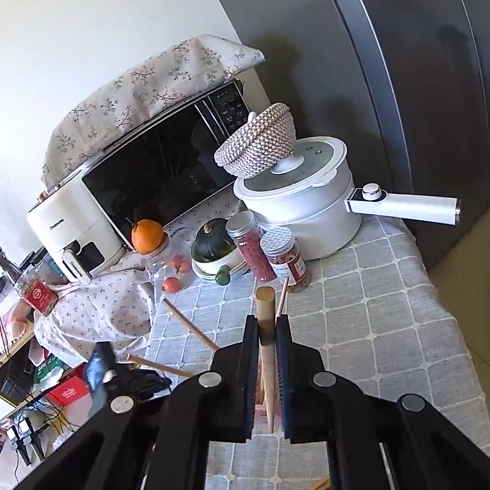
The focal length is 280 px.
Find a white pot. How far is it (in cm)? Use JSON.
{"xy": [304, 192], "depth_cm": 45.7}
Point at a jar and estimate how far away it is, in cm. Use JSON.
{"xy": [278, 244], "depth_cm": 47.7}
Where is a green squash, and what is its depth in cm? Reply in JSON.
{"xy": [212, 244], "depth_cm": 61.1}
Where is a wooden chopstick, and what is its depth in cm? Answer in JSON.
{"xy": [194, 329], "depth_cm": 35.6}
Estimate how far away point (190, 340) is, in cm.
55.3
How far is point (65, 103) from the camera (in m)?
0.676
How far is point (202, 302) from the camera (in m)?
0.621
